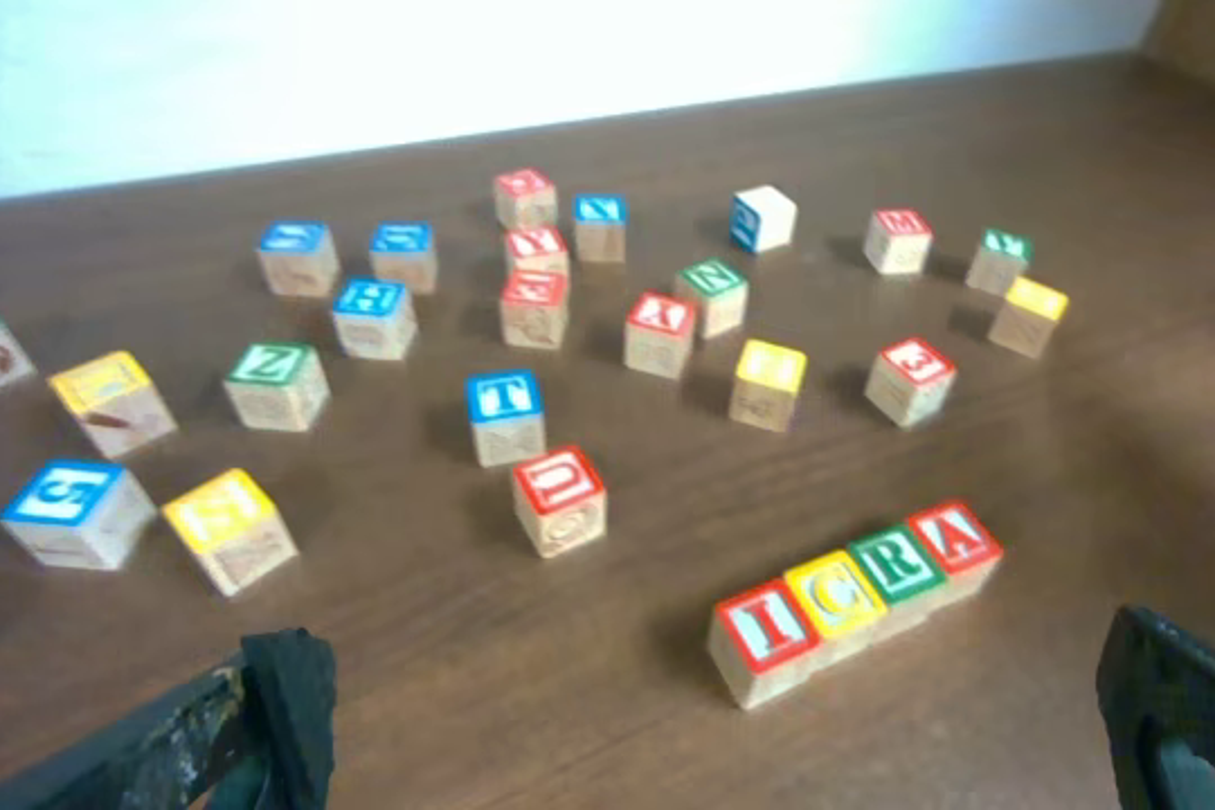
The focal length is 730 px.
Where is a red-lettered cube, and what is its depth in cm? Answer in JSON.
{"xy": [766, 640], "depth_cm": 26.2}
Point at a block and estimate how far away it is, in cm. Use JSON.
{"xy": [79, 514], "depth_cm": 27.2}
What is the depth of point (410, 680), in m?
0.270
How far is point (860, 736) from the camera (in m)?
0.270
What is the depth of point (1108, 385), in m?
0.428
